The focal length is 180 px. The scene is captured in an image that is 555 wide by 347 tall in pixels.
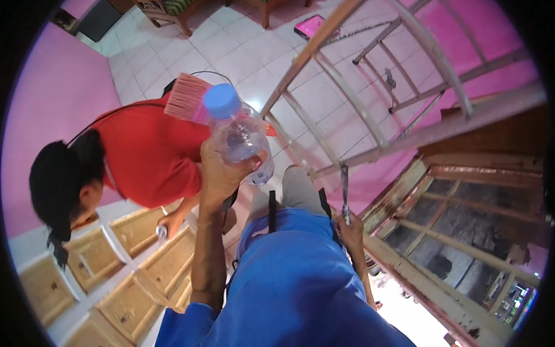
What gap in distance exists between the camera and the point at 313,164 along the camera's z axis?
48.77 inches

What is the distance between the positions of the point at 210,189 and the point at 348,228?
0.319 meters

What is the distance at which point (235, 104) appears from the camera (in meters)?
0.154

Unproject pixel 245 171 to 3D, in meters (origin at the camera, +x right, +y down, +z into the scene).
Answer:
(-0.040, -0.003, 0.221)

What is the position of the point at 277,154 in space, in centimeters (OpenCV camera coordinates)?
(0.1, -12.8, 124.7)

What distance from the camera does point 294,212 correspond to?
0.523 metres

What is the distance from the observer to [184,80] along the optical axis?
18.5 cm

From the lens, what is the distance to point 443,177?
2.813 feet

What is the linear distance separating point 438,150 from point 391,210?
497 mm

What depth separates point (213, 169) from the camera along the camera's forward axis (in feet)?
0.774

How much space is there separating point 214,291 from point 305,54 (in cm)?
66.6

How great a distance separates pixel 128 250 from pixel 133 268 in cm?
7.9

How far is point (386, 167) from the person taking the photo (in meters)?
1.044

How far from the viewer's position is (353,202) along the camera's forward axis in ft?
3.210

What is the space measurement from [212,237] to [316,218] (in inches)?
12.73

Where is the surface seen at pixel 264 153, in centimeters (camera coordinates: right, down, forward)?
(-1.7, -2.5, 23.3)

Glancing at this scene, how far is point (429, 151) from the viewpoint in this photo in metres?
0.760

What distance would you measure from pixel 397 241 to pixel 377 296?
1.794ft
